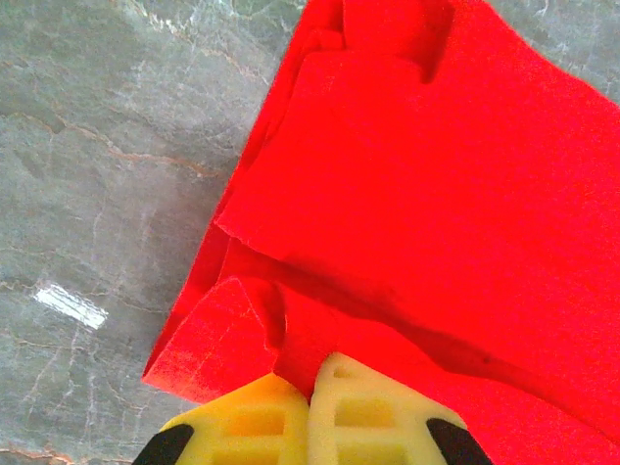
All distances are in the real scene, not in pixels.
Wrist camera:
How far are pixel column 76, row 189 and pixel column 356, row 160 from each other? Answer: approx. 4in
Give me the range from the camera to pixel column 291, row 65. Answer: approx. 6in
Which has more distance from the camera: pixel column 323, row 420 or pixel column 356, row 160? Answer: pixel column 356, row 160
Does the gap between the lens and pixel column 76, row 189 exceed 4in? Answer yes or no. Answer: yes
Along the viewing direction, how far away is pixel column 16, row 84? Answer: approx. 5in
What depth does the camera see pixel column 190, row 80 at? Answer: approx. 5in
